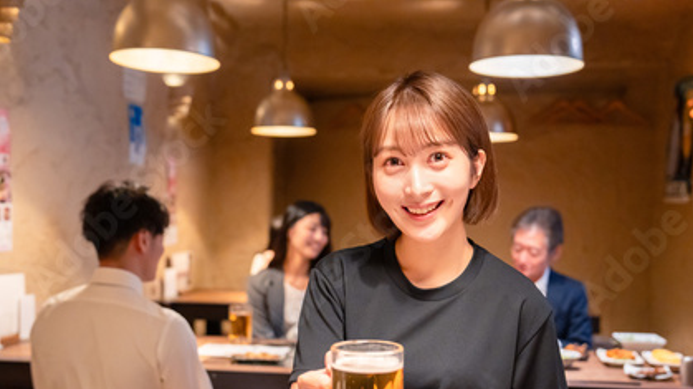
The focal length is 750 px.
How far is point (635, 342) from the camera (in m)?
3.369
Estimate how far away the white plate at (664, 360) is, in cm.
304.9
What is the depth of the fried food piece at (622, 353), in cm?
309.2
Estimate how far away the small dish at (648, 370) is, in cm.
283.2
